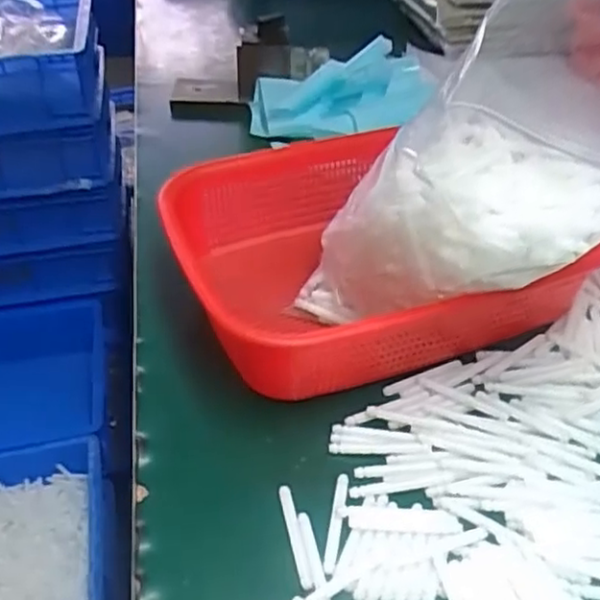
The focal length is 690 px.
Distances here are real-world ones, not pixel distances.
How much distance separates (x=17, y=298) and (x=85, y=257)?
13.6cm

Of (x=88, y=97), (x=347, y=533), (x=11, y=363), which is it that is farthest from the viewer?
(x=11, y=363)

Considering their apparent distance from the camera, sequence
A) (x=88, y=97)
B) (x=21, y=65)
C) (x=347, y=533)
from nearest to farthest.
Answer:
1. (x=347, y=533)
2. (x=21, y=65)
3. (x=88, y=97)

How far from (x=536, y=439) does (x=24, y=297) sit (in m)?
0.97

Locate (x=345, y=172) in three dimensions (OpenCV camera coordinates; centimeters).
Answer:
(3.6, -10.2, 55.7)

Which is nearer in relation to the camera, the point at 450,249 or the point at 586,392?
the point at 450,249

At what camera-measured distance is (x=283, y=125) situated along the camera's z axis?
2.255 feet

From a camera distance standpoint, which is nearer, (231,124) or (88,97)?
(231,124)

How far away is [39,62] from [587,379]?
2.692ft

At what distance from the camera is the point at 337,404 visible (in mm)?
430

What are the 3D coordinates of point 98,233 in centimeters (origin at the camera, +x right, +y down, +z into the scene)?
(-33.2, -10.9, 114.0)

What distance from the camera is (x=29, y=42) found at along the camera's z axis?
39.84 inches

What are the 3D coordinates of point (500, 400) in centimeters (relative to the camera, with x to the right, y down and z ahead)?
(12.4, 6.2, 43.0)

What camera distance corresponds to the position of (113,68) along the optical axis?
239.7cm

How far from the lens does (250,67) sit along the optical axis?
2.304ft

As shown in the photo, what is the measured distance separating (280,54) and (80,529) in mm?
643

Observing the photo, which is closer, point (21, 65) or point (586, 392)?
point (586, 392)

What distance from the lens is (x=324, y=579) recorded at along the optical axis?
342 mm

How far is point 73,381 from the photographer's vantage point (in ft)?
3.88

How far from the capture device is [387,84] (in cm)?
68.4

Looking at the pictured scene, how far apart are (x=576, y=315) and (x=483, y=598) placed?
226mm

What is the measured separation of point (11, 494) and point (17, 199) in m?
0.43

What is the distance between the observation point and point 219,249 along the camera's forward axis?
0.54 m
